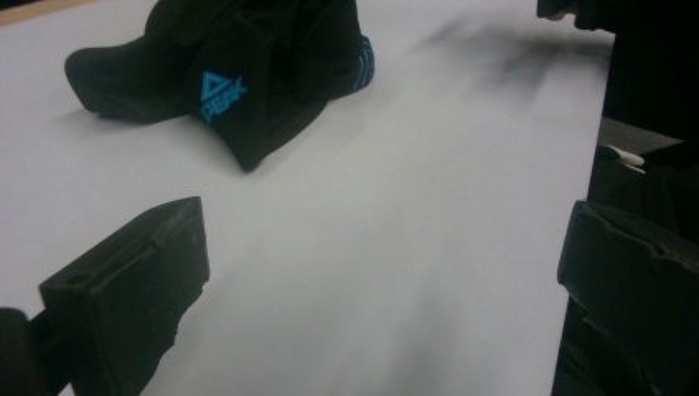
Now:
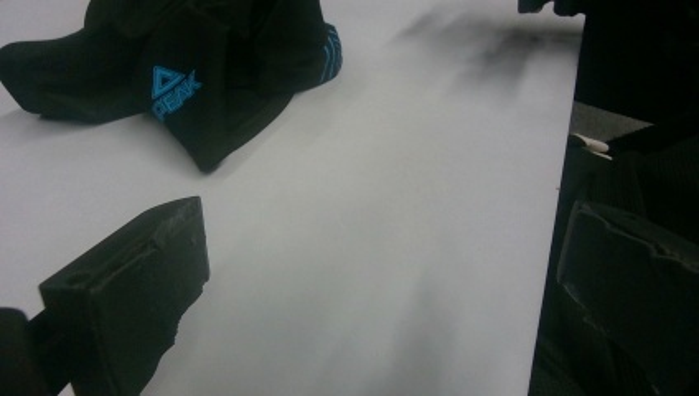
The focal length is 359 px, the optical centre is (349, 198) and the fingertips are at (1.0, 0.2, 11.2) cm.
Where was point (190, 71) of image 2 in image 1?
[236, 77]
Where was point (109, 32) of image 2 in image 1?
[166, 39]
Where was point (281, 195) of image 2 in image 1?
[314, 195]
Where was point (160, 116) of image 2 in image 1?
[208, 117]
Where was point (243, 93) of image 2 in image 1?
[283, 98]
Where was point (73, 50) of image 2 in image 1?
[133, 55]
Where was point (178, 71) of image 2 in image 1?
[226, 77]
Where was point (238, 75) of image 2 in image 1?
[279, 81]
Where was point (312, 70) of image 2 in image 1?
[347, 78]
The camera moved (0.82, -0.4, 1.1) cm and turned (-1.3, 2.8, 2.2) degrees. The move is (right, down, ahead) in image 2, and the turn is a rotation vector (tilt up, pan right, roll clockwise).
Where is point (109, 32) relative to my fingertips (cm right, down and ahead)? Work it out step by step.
Match in image 1: (166, 39)
Lens distortion: small
Without the rotation = (166, 39) rotated by (1.3, -2.8, -2.2) degrees = (135, 32)
Parallax in x = 135 - 109 = 26 px
Pixels from centre = 135 - 349 = -214 px
Depth = (focal length × move right - pixels from centre × move ahead) / parallax = (359 × 0.82 - (-214) × 1.1) / 26 = (294.38 - (-235.4)) / 26 = 529.78 / 26 = 20.4 cm
Right of the camera ≈ -13.8 cm
Down from the camera ≈ -9.5 cm
Offset = (right, down, depth) - fingertips = (-13.8, -9.5, 20.4) - (1.0, 0.2, 11.2) = (-14.8, -9.7, 9.2) cm
Between the fingers? no
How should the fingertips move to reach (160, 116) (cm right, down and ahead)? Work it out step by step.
Match in image 1: (208, 117)
Lens distortion: small
Without the rotation = (208, 117) rotated by (1.3, -2.8, -2.2) degrees = (183, 113)
Parallax in x = 183 - 160 = 23 px
Pixels from centre = 183 - 349 = -166 px
Depth = (focal length × move right - pixels from centre × move ahead) / parallax = (359 × 0.82 - (-166) × 1.1) / 23 = (294.38 - (-182.6)) / 23 = 476.98 / 23 = 20.7 cm
Right of the camera = (x - centre x) × depth / focal length = (160 - 349) × 20.7 / 359 = -10.9 cm
Down from the camera = (y - centre y) × depth / focal length = (116 - 198) × 20.7 / 359 = -4.7 cm
Offset = (right, down, depth) - fingertips = (-10.9, -4.7, 20.7) - (1.0, 0.2, 11.2) = (-11.9, -4.9, 9.5) cm
Between the fingers? no
